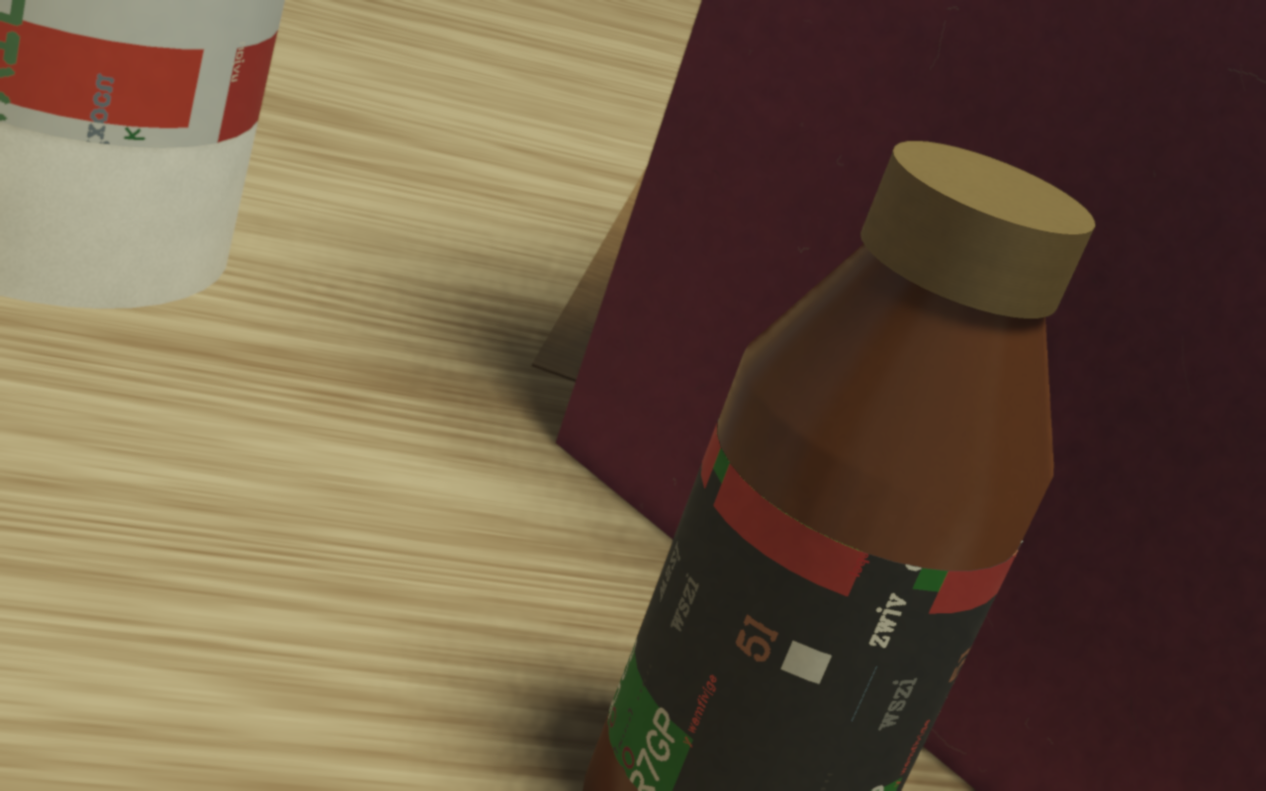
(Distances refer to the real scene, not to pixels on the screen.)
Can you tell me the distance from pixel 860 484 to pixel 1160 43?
0.10m

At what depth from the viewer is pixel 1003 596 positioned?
309mm

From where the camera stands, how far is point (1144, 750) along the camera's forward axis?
0.961ft

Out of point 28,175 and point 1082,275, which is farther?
point 28,175

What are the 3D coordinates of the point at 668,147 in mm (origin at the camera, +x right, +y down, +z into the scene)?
(7, -52, 354)

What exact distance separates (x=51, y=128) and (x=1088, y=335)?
217 mm

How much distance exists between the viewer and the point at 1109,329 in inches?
11.36

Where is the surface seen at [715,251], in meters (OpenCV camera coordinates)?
(0.017, -0.030, 0.348)

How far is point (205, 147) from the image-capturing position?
378 millimetres

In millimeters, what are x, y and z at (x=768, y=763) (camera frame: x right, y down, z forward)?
(20, 55, 251)

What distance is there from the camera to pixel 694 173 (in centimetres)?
35.0

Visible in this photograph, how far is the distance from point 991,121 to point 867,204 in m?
0.03

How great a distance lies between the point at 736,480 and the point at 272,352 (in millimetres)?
175

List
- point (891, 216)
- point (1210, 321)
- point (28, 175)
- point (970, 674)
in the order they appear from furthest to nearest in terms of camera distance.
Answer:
point (28, 175) > point (970, 674) > point (1210, 321) > point (891, 216)

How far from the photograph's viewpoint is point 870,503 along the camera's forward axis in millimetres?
232

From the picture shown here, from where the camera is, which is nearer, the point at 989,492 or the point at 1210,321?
the point at 989,492

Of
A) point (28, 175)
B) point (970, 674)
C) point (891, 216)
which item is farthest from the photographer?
point (28, 175)

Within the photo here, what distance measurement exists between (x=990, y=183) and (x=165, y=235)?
0.21m

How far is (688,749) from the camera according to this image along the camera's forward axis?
257 millimetres

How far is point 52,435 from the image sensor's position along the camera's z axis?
33.0 centimetres

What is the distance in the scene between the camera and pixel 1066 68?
0.29 meters

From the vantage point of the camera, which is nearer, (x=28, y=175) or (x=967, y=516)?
(x=967, y=516)

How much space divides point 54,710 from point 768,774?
0.11 m
